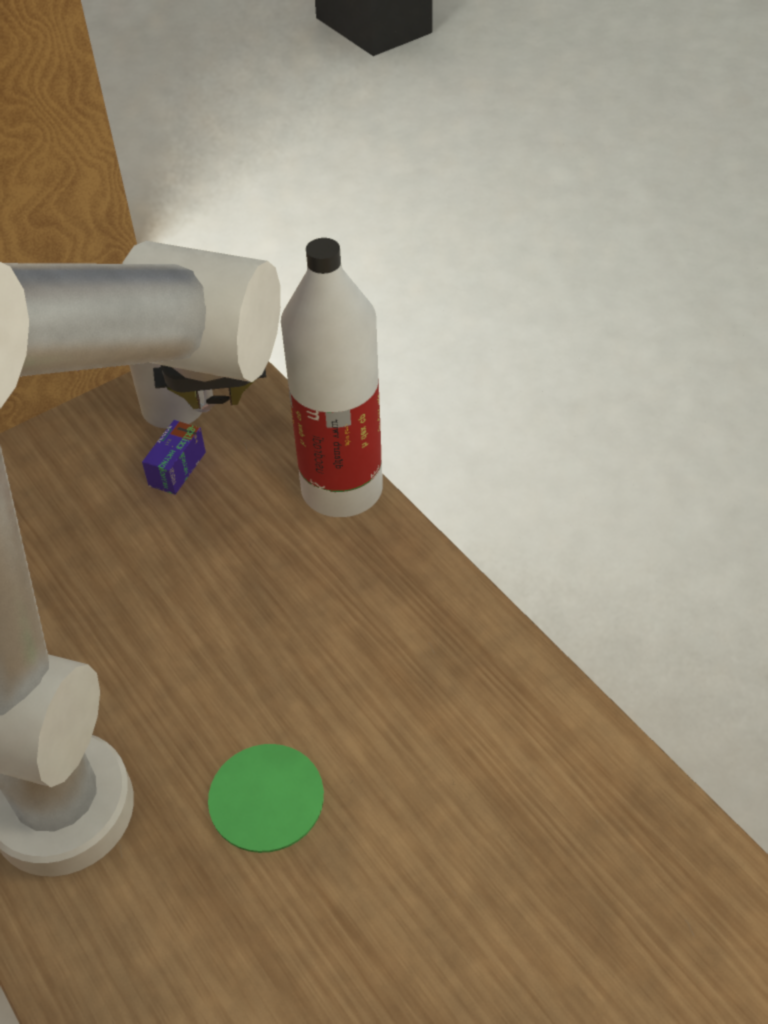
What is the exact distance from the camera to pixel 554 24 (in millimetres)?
3149

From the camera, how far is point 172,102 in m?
2.94

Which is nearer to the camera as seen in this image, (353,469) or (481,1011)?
(481,1011)

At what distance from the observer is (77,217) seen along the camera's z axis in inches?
59.20

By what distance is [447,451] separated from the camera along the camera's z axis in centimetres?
211.8

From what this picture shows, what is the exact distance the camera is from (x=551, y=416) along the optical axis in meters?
2.17

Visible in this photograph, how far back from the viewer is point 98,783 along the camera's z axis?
0.96 m

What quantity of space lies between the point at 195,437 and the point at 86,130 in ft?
1.59

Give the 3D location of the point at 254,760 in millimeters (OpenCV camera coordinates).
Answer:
(-115, 221, 1010)

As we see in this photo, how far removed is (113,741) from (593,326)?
5.191 feet

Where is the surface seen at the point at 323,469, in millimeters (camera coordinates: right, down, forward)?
(-61, -43, 1140)

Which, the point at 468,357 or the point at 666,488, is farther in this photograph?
the point at 468,357

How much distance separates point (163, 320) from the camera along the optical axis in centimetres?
78.9

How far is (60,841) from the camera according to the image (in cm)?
93.2

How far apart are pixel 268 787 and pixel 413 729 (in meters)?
0.14

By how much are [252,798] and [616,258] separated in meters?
1.80

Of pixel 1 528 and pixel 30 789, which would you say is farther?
pixel 30 789

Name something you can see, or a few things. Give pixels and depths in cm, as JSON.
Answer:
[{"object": "coaster", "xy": [266, 798], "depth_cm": 98.6}]
